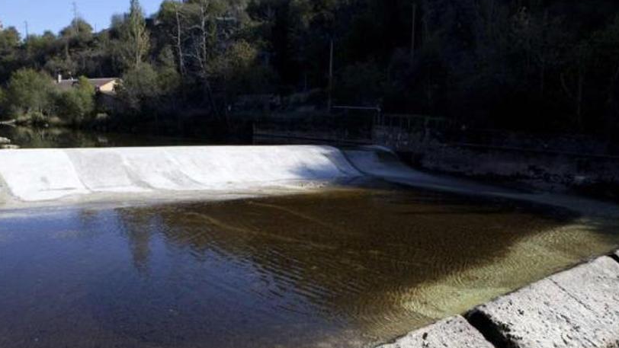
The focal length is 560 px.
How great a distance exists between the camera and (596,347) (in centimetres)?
546

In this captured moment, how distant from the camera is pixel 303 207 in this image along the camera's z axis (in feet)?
41.4

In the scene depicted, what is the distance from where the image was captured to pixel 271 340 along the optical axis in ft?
17.8

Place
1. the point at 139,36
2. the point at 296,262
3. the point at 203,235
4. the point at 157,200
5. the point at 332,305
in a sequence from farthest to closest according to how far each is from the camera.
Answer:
the point at 139,36
the point at 157,200
the point at 203,235
the point at 296,262
the point at 332,305

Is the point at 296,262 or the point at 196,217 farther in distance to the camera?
the point at 196,217

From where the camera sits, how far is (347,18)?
46.7 meters

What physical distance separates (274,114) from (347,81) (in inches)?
267

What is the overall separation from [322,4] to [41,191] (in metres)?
41.2

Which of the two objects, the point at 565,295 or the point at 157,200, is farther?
the point at 157,200

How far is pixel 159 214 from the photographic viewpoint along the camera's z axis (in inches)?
446

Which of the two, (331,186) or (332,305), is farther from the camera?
(331,186)

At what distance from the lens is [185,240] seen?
30.8 feet

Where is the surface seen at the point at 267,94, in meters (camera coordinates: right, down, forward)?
(-3.02, -5.82, 40.69)

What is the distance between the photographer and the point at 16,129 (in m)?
44.7

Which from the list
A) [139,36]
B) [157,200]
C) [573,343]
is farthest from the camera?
[139,36]

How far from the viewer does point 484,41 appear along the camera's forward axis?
27630 millimetres

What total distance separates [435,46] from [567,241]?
21909 millimetres

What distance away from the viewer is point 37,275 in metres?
7.40

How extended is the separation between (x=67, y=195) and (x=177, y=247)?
5.24m

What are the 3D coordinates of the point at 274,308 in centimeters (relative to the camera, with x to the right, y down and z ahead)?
(-39, 153, 637)

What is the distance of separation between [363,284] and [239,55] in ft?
115

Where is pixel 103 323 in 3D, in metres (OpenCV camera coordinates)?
(-2.12, 1.54, 5.78)

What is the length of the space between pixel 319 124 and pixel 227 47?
1934 cm
